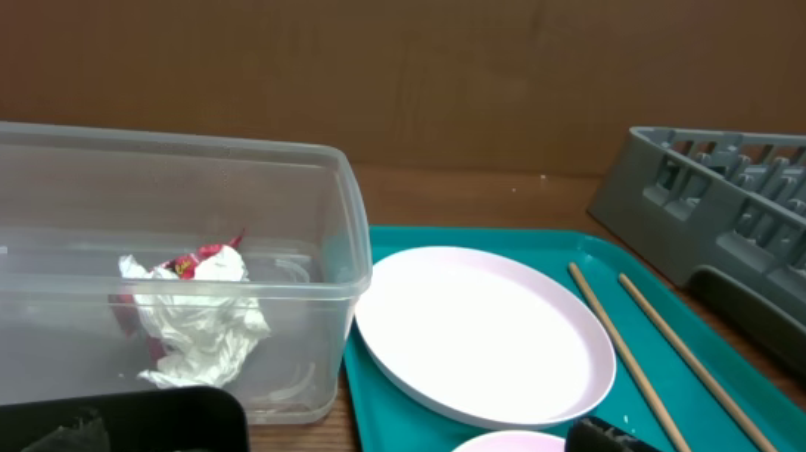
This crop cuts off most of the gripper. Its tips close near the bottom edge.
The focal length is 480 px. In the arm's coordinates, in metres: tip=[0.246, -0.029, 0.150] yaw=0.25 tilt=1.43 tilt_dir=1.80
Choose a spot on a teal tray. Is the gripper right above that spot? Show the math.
Teal tray: pixel (411, 436)
Where the gripper would land: below the picture
Error right in the picture ≈ 0.064 m
Error up in the picture ≈ 0.119 m
Picture right, in the arm's axes = (cos(yaw), sin(yaw)) = (cos(0.25), sin(0.25)) = (0.969, 0.247)
Picture up, in the arm's axes = (-sin(yaw), cos(yaw)) = (-0.247, 0.969)
Move = error right × picture right + error up × picture up = 0.064 × (0.969, 0.247) + 0.119 × (-0.247, 0.969) = (0.033, 0.131) m
Goal = tip + move = (0.246, -0.029) + (0.033, 0.131) = (0.279, 0.102) m
Length of the move = √(0.033² + 0.131²) = 0.135 m
Lined up (within 0.02 m)? 0.135 ≥ 0.02, so no
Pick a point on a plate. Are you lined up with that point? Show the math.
Plate: pixel (486, 340)
Where the gripper would land: below the picture
Error right in the picture ≈ 0.130 m
Error up in the picture ≈ 0.202 m
Picture right, in the arm's axes = (cos(yaw), sin(yaw)) = (cos(0.25), sin(0.25)) = (0.969, 0.247)
Picture up, in the arm's axes = (-sin(yaw), cos(yaw)) = (-0.247, 0.969)
Move = error right × picture right + error up × picture up = 0.130 × (0.969, 0.247) + 0.202 × (-0.247, 0.969) = (0.076, 0.228) m
Goal = tip + move = (0.246, -0.029) + (0.076, 0.228) = (0.322, 0.199) m
Length of the move = √(0.076² + 0.228²) = 0.240 m
Lined up (within 0.02 m)? 0.240 ≥ 0.02, so no
